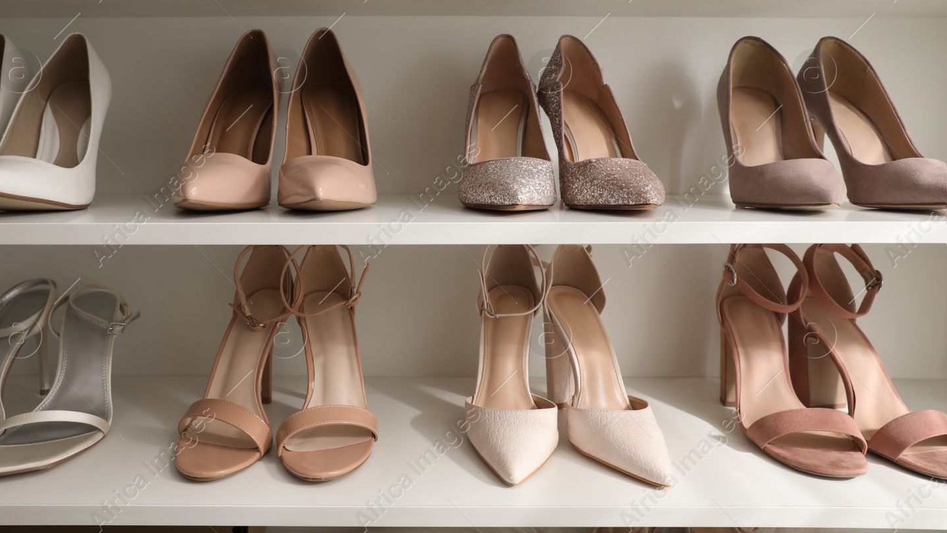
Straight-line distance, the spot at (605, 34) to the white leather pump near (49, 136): 19.3 in.
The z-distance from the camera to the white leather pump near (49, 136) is 22.2 in.
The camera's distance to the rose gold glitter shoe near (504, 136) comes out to 23.3 in.
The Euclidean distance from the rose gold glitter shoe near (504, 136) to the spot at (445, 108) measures 2.4 in.
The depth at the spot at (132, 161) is 24.0 in.
